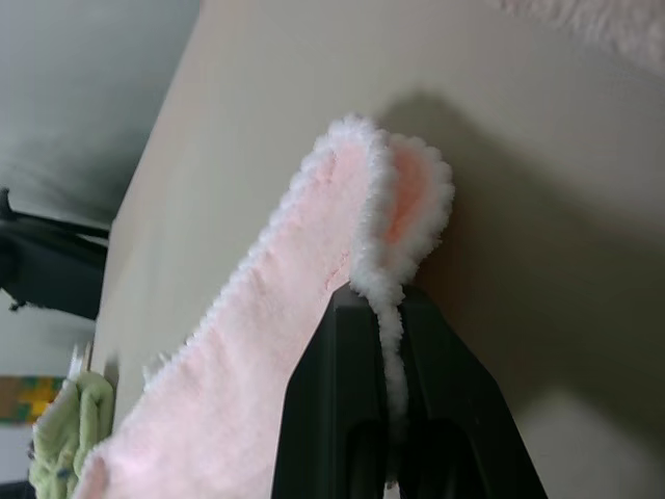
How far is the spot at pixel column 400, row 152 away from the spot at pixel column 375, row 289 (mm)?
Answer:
About 45 millimetres
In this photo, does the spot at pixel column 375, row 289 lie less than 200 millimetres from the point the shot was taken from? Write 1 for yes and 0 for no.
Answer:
1
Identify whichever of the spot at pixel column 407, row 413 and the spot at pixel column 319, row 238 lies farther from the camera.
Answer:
The spot at pixel column 319, row 238
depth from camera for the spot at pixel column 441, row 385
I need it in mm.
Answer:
About 61 millimetres
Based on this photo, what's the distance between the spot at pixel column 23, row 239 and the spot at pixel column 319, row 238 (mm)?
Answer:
About 916 millimetres
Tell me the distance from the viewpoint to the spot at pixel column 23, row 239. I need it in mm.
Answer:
About 817 millimetres
